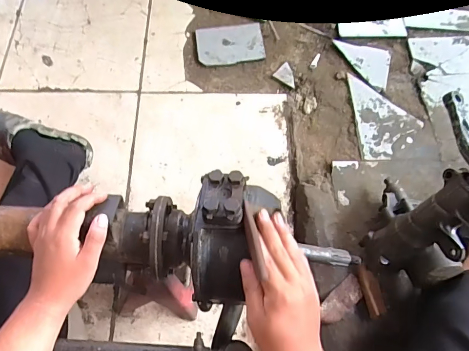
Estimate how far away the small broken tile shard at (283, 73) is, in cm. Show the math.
Endpoints: (272, 73), (295, 87)
Physical size ≈ 7.3 cm
Size in pixels = √((295 − 272)² + (87 − 73)²) = 27 px
Focal length ≈ 370 px
Depth = focal length × physical size / size in pixels = 370 × 7.3 / 27 = 100.0 cm
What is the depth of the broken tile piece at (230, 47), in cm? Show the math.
Endpoints: (195, 49), (263, 41)
Physical size ≈ 19.4 cm
Size in pixels = √((263 − 195)² + (49 − 41)²) = 68 px
Depth = focal length × physical size / size in pixels = 370 × 19.4 / 68 = 105.6 cm
